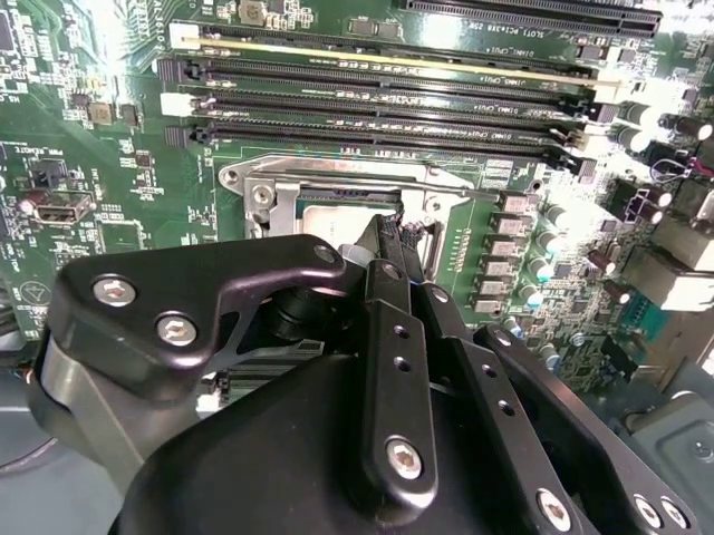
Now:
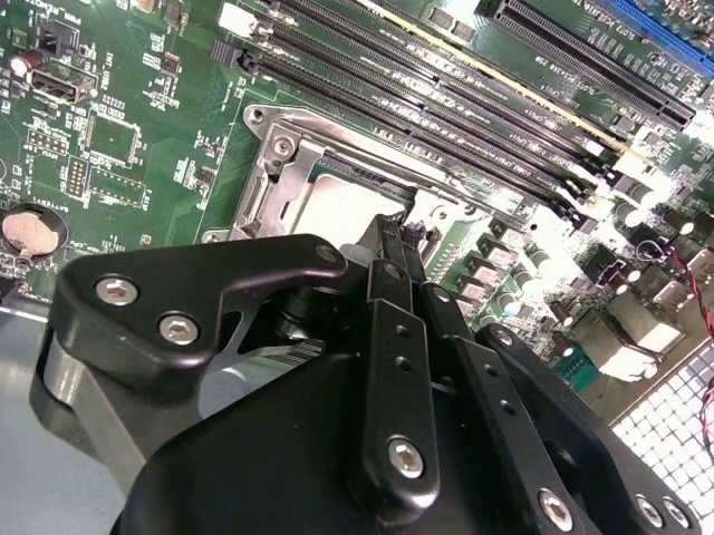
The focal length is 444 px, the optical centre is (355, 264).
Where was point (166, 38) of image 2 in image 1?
[133, 139]
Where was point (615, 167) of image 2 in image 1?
[595, 99]
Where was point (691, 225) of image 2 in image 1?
[708, 127]
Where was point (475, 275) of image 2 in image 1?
[493, 252]
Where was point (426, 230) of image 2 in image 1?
[426, 226]
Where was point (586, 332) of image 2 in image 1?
[638, 273]
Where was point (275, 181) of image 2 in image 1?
[267, 227]
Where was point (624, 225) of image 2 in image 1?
[633, 152]
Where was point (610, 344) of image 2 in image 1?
[664, 279]
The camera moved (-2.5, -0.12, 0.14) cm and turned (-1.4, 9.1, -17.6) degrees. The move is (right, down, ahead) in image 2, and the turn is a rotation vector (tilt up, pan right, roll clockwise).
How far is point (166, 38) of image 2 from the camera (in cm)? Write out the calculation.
In image 1: (133, 139)
Lens distortion: small
With the camera's turn undone = (133, 139) rotated by (1.4, -9.1, 17.6) degrees = (92, 36)
Parallax in x = 92 − 166 = -74 px
Pixels from centre = 92 − 355 = -263 px
Depth = (focal length × move right − pixels from centre × move ahead) ÷ parallax = (444 × (-2.5) − (-263) × 0.14) ÷ (-74) = (-1110 − (-36.82)) ÷ (-74) = -1073.18 ÷ (-74) = 14.5 cm
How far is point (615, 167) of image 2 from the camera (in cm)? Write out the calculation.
In image 1: (595, 99)
Lens distortion: small
With the camera's turn undone = (595, 99) rotated by (1.4, -9.1, 17.6) degrees = (549, 165)
Parallax in x = 549 − 615 = -66 px
Pixels from centre = 549 − 355 = 194 px
Depth = (focal length × move right − pixels from centre × move ahead) ÷ parallax = (444 × (-2.5) − 194 × 0.14) ÷ (-66) = (-1110 − 27.16) ÷ (-66) = -1137.16 ÷ (-66) = 17.2 cm
